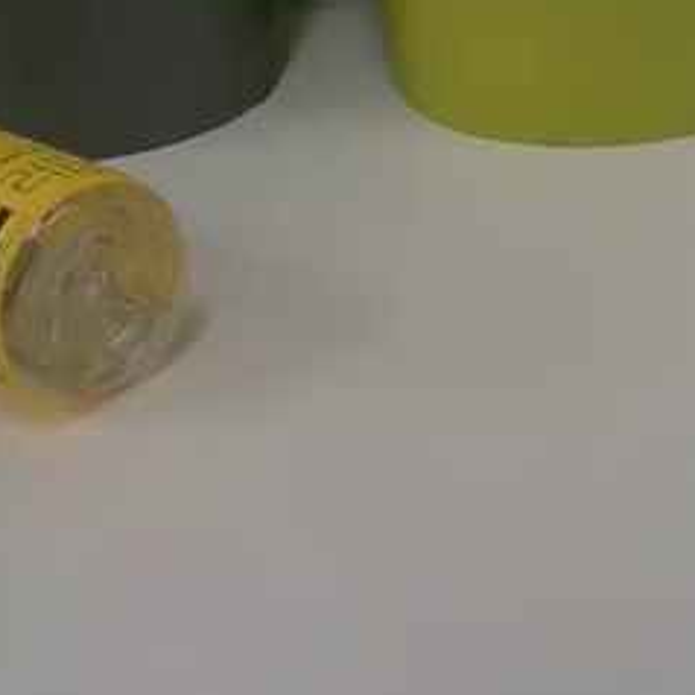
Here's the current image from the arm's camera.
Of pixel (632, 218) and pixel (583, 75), pixel (632, 218) is lower.
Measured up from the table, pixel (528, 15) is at 2.0 in.
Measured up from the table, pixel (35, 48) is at 1.9 in.
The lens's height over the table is 7.3 in.
